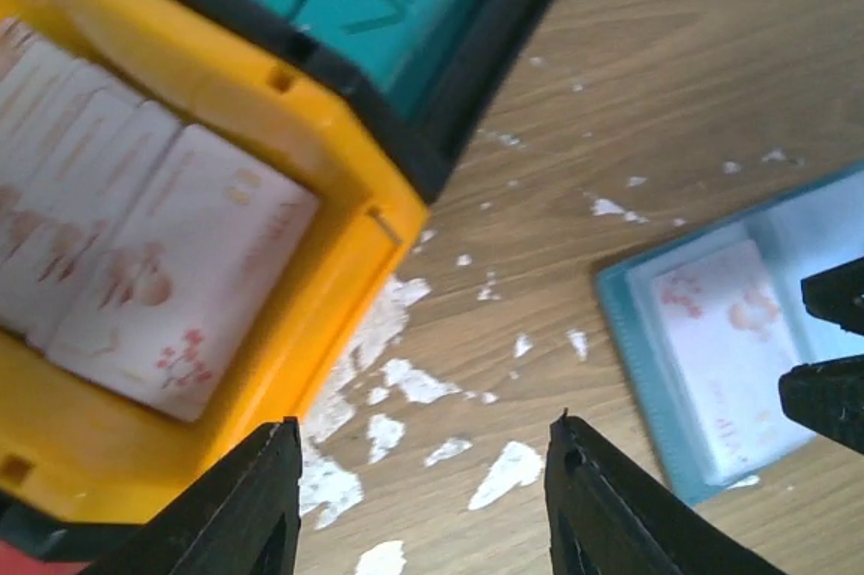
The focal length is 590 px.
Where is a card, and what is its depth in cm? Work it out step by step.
Location: (156, 325)
Opposite edges: (117, 391), (252, 158)
Span in the image = sqrt((252 - 117)**2 + (391 - 158)**2) = 269 px
Real span ~ 9.3 cm
Depth = focal length * real span / span in the image = 590 * 9.3 / 269 = 20.4 cm
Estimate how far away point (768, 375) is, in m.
0.245
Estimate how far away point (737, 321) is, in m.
0.245
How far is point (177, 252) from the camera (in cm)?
20.5
